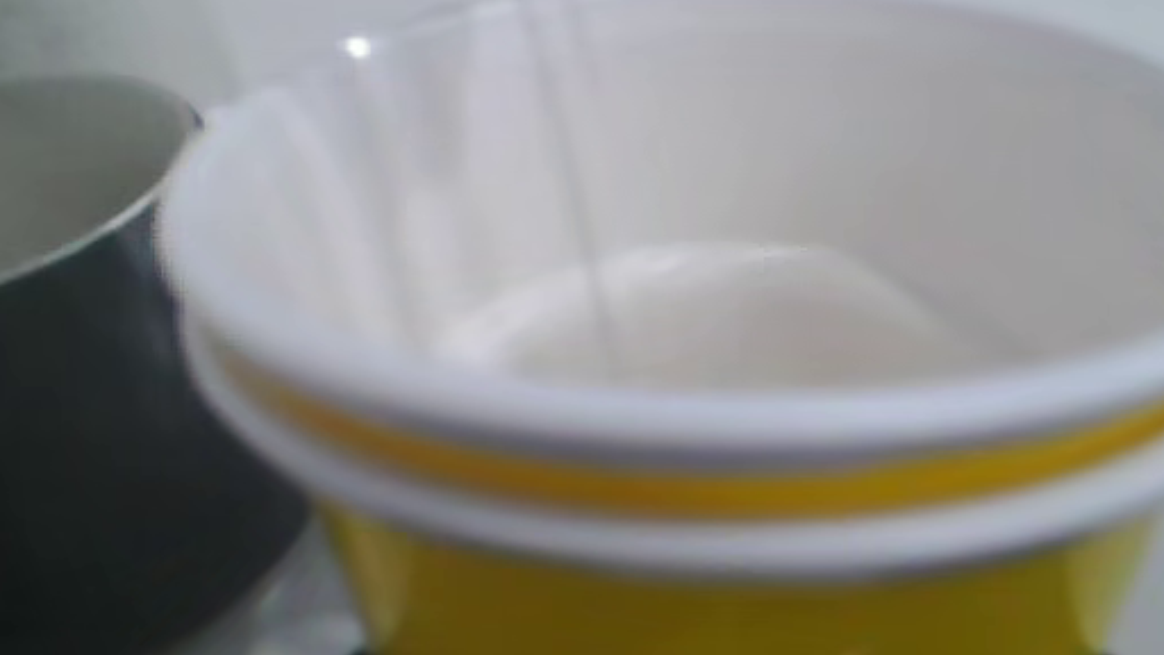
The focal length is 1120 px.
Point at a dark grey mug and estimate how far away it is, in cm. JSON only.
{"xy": [130, 519], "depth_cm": 19.0}
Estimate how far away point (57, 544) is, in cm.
18.4
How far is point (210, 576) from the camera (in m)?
0.208
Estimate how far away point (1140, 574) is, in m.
0.211
